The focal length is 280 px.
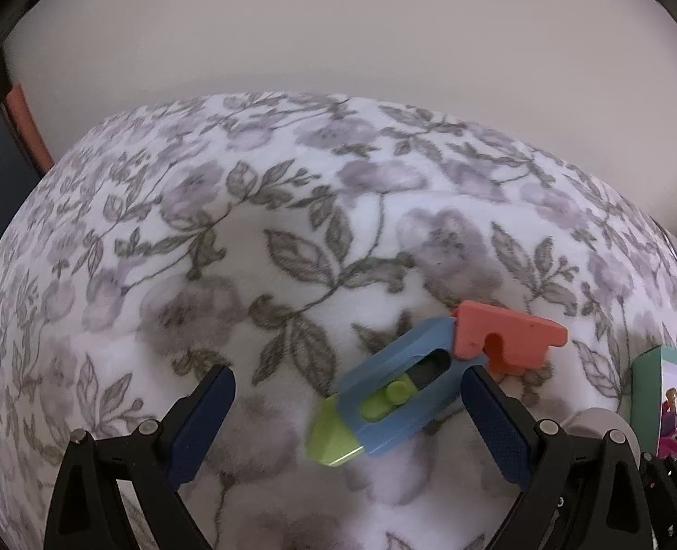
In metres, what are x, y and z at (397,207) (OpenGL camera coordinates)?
(0.039, 0.045, -0.184)

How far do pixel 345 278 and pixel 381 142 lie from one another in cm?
14.2

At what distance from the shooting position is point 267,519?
0.298 ft

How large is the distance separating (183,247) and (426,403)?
0.574ft

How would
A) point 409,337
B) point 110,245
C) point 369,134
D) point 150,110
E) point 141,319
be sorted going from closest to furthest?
point 409,337 < point 141,319 < point 110,245 < point 369,134 < point 150,110

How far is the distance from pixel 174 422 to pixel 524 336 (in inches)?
5.87

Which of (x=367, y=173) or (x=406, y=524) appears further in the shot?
(x=367, y=173)

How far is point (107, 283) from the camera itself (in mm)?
161

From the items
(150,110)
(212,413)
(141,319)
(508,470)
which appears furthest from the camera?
(150,110)

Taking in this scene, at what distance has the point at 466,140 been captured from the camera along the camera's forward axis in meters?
0.233

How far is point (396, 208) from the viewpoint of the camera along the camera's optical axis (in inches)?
7.24

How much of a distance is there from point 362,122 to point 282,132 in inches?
3.06

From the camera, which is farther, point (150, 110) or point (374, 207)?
point (150, 110)

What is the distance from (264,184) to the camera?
20.2 centimetres

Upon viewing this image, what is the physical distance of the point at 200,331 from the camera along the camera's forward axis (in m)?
0.142

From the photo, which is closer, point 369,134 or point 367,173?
point 367,173

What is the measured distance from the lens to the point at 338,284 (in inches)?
6.10

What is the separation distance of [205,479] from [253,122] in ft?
1.012

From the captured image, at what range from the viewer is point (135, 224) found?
192 mm

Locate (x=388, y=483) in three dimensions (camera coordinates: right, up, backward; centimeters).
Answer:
(2.2, -9.3, -10.0)

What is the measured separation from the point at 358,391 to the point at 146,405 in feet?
0.385

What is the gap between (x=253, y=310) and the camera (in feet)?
0.486

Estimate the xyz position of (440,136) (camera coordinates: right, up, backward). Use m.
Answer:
(0.095, 0.133, -0.236)
